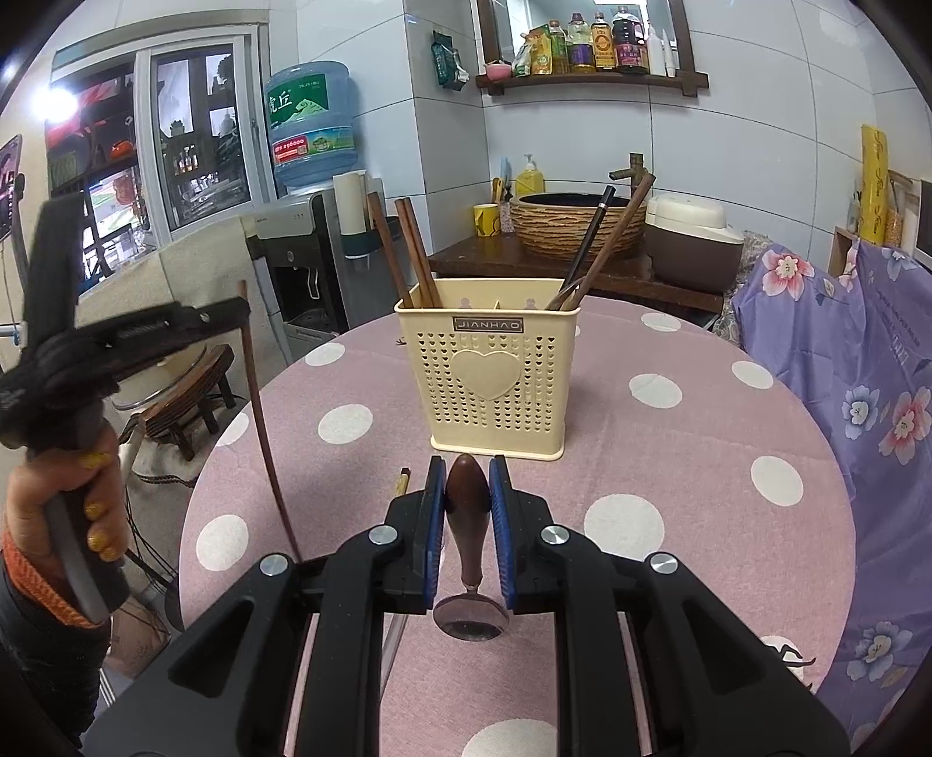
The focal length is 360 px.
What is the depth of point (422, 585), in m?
0.067
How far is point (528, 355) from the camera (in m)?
0.274
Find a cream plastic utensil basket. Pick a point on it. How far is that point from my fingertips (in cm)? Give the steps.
Where the fingertips would meet: at (469, 474), depth ≈ 12.9 cm
Cream plastic utensil basket: at (490, 358), depth ≈ 28.2 cm
Ahead = object depth − fingertip depth = 28.2 − 12.9 = 15.3 cm
Right of the fingertips ≈ 1.7 cm
Down from the fingertips ≈ -5.0 cm
Total distance = √(ahead² + right² + down²) = √(15.3² + 1.7² + (-5.0)²) = 16.2 cm
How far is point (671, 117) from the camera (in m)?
0.766
